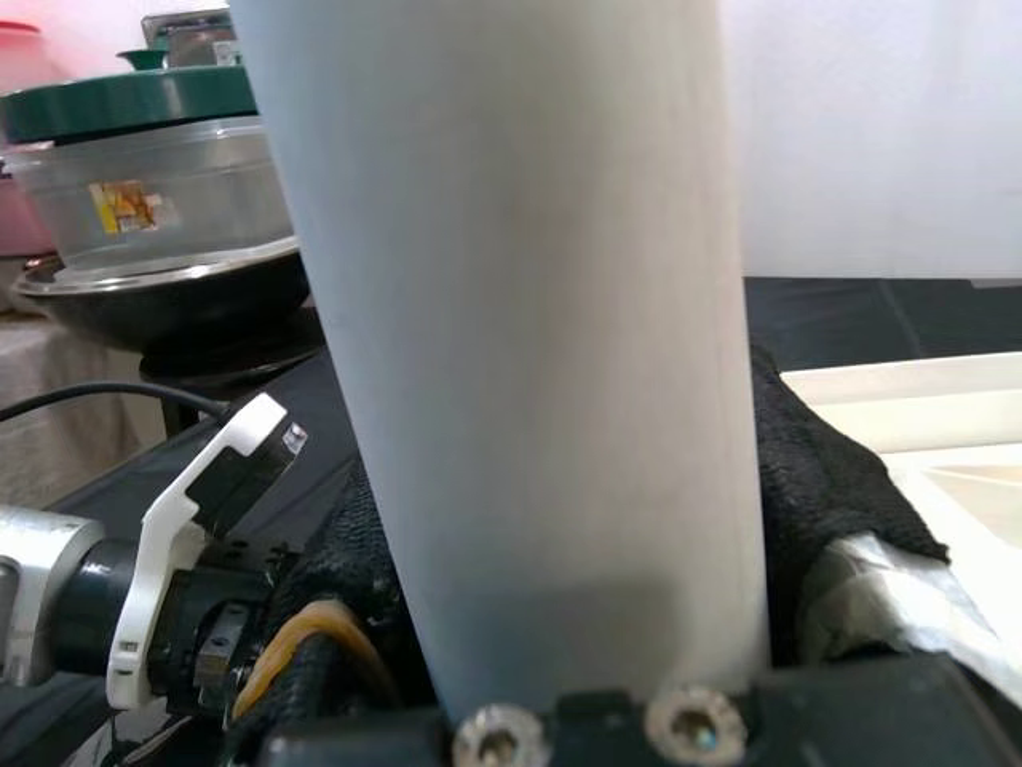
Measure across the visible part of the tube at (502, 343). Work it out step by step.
Actual size ≈ 4.0 cm
Edge pixels: (334, 360), (744, 319)
Apparent size = √((744 − 334)² + (360 − 319)²) = 412 px
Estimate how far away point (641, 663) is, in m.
0.059
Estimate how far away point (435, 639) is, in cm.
6.2
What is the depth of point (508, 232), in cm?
5.4
